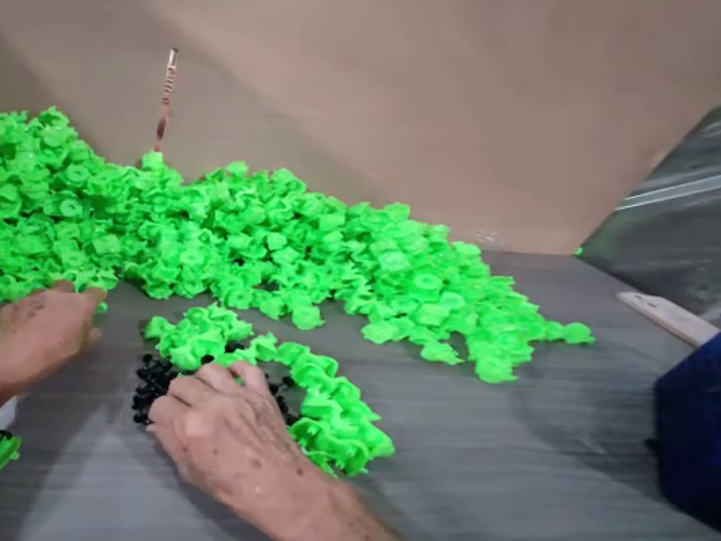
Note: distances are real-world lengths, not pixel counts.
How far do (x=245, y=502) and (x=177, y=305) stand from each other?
28.9 cm

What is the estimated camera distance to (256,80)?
1.845 feet

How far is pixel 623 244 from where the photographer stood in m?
1.08

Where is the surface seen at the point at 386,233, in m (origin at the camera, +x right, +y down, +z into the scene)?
(0.027, -0.062, 0.601)

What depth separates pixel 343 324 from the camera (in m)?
0.55

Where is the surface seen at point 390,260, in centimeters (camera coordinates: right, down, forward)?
(3.1, -1.6, 58.9)

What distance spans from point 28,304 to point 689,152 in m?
1.06

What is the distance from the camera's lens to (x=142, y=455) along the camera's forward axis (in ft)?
0.95

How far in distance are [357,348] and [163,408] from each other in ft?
0.92

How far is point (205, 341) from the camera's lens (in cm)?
39.1

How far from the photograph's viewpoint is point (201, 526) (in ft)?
0.89

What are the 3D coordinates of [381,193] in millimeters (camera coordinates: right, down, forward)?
(30, -174, 815)

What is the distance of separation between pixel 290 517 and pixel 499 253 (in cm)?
74.1

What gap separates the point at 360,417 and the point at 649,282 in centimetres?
81.6

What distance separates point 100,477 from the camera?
0.862 ft

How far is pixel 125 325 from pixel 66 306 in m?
0.12

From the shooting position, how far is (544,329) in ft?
2.26

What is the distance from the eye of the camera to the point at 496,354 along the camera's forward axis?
22.65 inches
